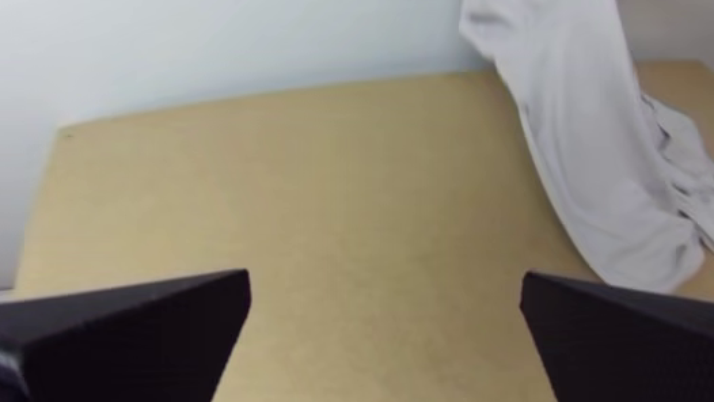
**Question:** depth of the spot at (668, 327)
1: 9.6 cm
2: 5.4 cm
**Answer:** 2

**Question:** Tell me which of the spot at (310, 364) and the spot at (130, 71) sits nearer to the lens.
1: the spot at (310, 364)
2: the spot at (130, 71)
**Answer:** 1

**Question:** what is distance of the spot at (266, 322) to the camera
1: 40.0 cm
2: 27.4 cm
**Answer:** 1

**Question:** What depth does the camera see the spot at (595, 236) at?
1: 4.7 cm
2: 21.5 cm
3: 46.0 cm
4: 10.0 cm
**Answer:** 3

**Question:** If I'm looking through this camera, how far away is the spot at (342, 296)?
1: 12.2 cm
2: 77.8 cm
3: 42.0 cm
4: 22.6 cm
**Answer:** 3

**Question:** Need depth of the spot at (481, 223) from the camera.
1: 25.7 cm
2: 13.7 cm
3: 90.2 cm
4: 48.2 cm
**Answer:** 4

